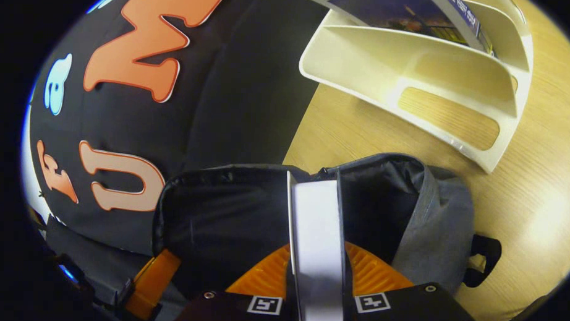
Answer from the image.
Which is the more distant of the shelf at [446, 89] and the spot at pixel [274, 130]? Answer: spot at pixel [274, 130]
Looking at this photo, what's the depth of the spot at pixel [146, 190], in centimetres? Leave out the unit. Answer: 53.9
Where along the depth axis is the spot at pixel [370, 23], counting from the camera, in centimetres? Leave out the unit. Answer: 18.1
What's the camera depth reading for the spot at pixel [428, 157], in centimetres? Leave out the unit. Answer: 23.4
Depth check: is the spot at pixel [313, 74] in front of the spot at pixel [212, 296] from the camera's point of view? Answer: No.
